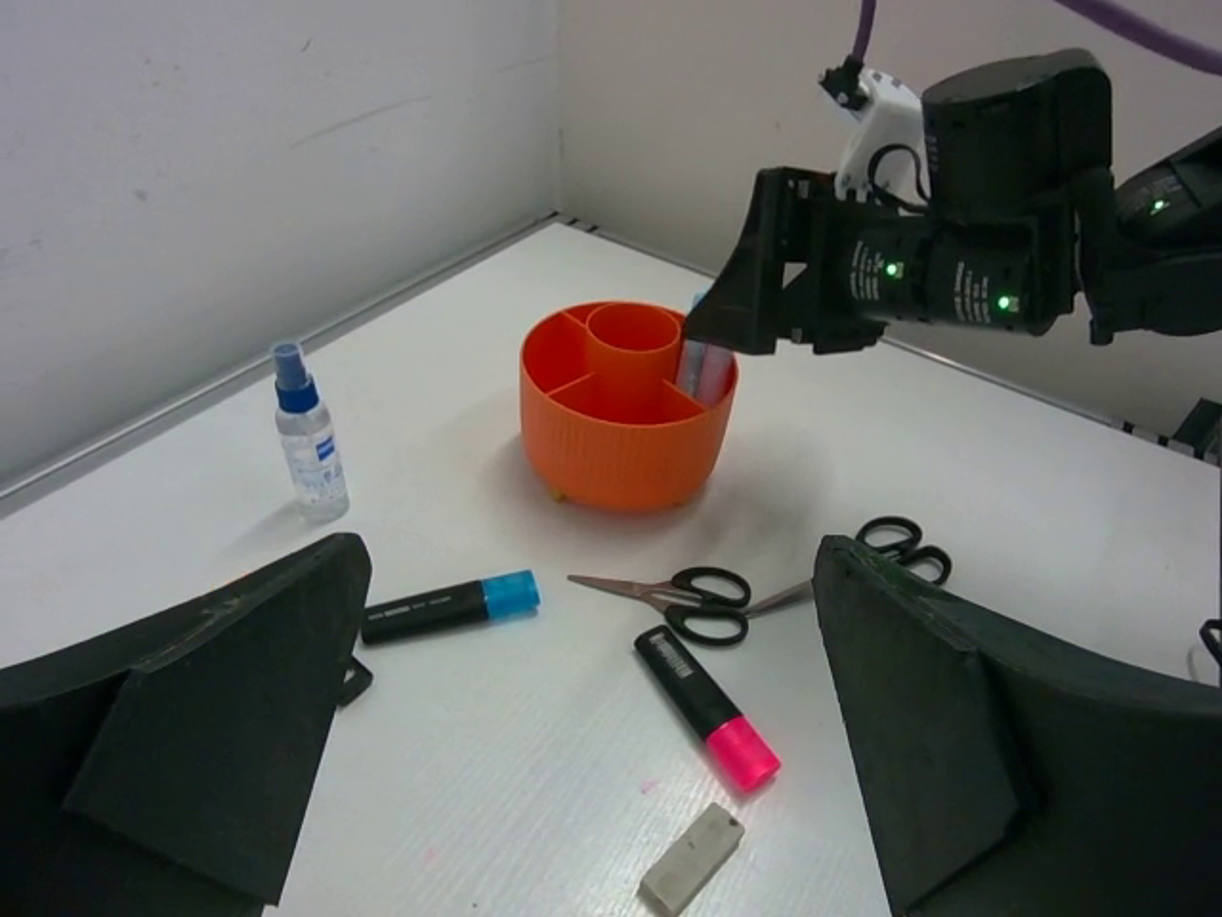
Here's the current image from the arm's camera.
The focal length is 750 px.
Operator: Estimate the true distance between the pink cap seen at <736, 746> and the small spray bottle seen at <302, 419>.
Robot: Roughly 307 millimeters.
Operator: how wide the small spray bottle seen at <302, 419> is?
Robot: Roughly 30 millimeters.
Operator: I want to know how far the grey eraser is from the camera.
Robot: Roughly 352 millimeters.
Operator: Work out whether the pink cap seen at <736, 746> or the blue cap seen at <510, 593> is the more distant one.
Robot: The blue cap.
